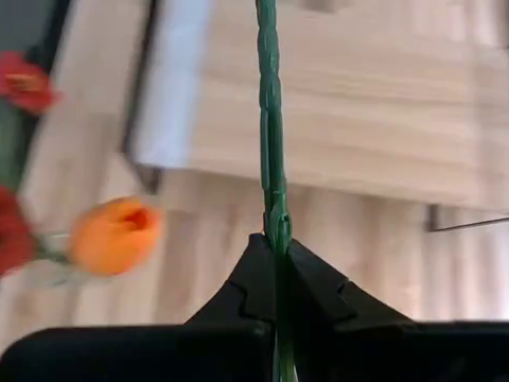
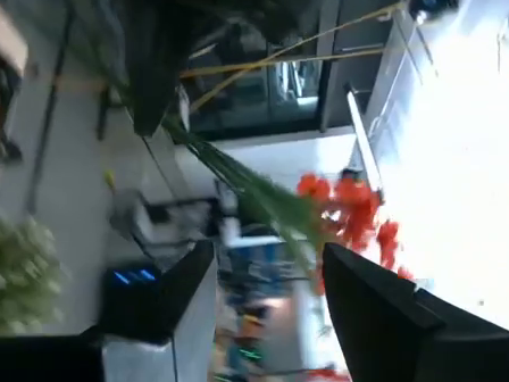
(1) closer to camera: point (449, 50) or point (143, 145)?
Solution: point (449, 50)
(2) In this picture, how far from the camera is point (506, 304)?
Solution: around 270.8 centimetres
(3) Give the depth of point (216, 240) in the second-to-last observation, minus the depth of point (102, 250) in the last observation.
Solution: -264.6 centimetres
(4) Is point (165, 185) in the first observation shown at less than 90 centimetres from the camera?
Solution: yes
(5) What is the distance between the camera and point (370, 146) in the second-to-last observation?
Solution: around 35.5 centimetres
